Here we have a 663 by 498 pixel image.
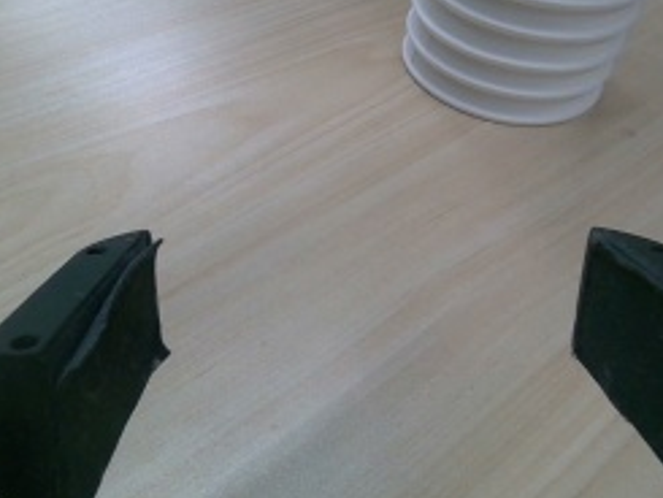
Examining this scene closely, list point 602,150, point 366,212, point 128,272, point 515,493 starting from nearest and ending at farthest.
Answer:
1. point 128,272
2. point 515,493
3. point 366,212
4. point 602,150

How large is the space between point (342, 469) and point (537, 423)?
5.4cm

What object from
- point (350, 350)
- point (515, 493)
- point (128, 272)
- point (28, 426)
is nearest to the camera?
point (28, 426)

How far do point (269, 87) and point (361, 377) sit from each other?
0.132 meters

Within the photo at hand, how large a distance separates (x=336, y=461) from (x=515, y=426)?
49mm

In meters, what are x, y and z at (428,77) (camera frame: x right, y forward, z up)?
(0.040, 0.241, 0.071)

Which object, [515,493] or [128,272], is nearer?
[128,272]

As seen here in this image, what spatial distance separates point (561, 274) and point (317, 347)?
3.30 inches

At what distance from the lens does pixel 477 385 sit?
16.5cm

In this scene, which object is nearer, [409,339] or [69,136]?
[409,339]

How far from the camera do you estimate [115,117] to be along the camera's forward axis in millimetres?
221

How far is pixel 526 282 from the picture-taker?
0.189m

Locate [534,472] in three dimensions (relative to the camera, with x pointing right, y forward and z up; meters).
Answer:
(0.051, 0.151, -0.056)

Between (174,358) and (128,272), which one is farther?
(174,358)

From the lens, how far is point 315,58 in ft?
0.842

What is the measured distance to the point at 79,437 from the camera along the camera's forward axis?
7.0 cm

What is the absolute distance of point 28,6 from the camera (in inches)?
10.45

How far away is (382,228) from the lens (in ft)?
0.648

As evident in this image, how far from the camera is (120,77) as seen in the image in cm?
23.7

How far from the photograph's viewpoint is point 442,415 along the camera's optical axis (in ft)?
0.520

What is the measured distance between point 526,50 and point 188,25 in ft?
0.491

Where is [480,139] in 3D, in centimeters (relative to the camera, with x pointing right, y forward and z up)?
(5.8, 23.1, 4.3)
